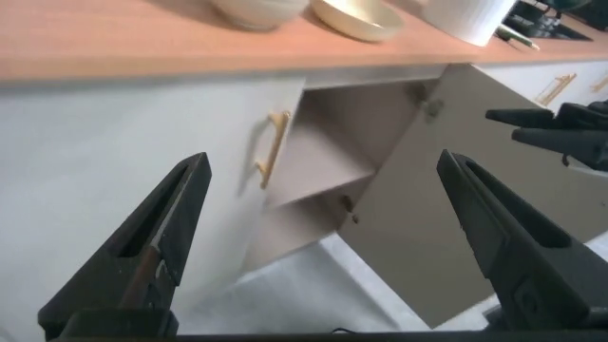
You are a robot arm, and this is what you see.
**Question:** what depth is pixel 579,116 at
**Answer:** Approx. 377 millimetres

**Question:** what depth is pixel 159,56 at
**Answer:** Approx. 249 millimetres

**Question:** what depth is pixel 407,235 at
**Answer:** Approx. 836 millimetres

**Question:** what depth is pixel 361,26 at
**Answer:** Approx. 413 millimetres

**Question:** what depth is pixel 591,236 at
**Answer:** Approx. 545 millimetres

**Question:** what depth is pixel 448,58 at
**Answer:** Approx. 514 millimetres

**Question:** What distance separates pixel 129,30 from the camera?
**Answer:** Approx. 270 millimetres

